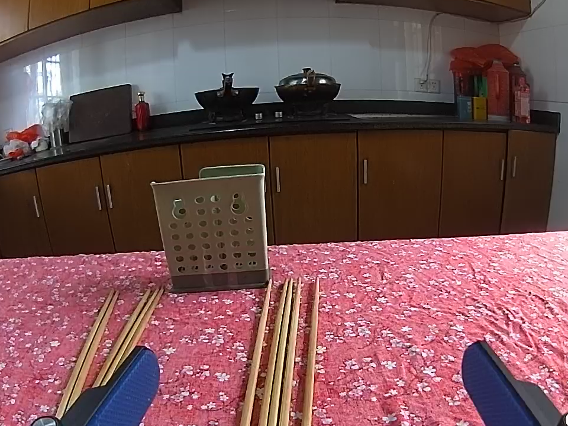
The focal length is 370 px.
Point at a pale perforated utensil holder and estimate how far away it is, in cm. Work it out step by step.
Position in the image: (211, 219)
Opposite edges: (160, 232), (265, 225)
Span in pixels = sqrt((265 - 160)^2 + (232 - 225)^2) = 105 px
Actual span ≈ 12.7 cm
Distance from the camera = focal length * actual span / span in pixels = 370 * 12.7 / 105 = 44.8 cm
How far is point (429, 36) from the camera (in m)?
1.903
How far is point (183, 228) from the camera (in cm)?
41.1
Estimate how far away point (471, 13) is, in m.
1.789
